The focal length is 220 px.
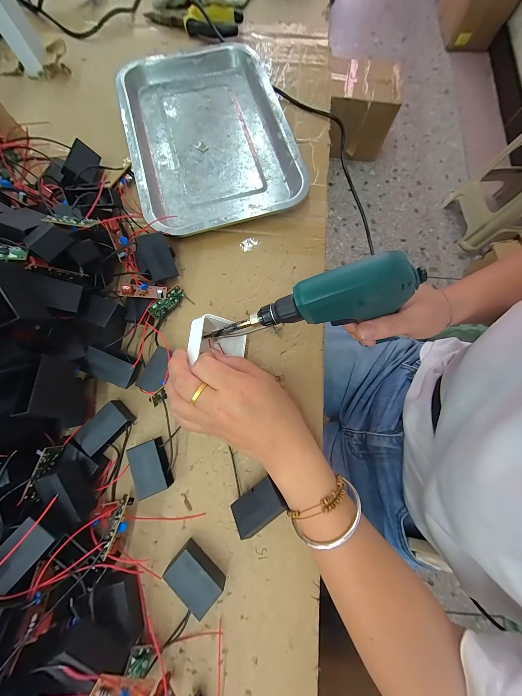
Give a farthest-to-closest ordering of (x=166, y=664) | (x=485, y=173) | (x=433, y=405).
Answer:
1. (x=485, y=173)
2. (x=433, y=405)
3. (x=166, y=664)

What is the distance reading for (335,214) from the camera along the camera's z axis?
49.69 inches

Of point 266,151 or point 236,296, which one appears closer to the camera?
point 236,296

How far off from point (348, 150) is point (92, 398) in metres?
1.782

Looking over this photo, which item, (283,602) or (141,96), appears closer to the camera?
(283,602)

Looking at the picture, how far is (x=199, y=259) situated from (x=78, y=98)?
334 mm

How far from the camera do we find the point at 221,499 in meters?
0.220

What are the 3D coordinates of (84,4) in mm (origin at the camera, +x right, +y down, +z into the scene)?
(-301, -588, 377)

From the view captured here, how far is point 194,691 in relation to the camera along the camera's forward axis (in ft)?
0.612

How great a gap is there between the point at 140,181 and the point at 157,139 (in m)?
0.098

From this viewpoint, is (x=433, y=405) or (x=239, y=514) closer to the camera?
(x=239, y=514)

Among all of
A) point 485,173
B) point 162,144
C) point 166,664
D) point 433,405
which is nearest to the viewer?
point 166,664

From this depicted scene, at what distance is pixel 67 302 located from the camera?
0.209 meters

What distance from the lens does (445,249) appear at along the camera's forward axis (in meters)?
1.222

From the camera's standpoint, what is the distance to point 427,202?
1.288 metres

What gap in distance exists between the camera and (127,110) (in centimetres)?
30.1

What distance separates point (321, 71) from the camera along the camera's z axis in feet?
1.151

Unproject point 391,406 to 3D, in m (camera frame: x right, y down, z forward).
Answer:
(0.195, 0.088, 0.329)

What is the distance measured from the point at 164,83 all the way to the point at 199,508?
0.587 metres

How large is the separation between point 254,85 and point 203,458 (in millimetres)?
520

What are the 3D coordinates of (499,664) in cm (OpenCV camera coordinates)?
(15.2, 20.1, 14.1)

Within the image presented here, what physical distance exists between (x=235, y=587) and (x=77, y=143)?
0.529 metres

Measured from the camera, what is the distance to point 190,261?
276 millimetres
